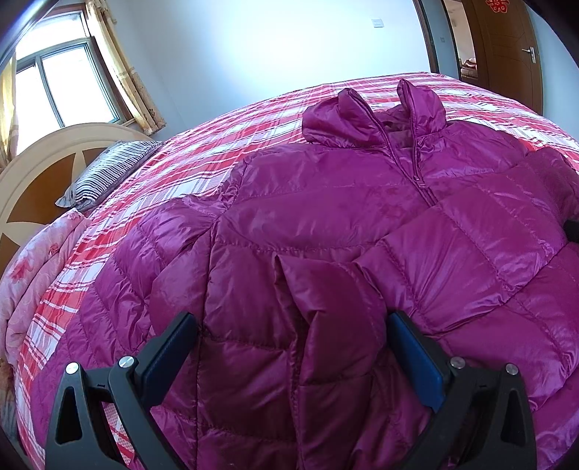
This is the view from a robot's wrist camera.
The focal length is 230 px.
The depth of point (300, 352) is 0.09 m.
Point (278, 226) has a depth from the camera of 0.15 m.
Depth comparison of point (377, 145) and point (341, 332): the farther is point (377, 145).
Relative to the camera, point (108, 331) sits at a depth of 0.15 m.
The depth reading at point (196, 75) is 1.56 m.
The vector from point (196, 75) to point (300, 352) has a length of 2.26 m.
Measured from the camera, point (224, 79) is 1.61 m away.
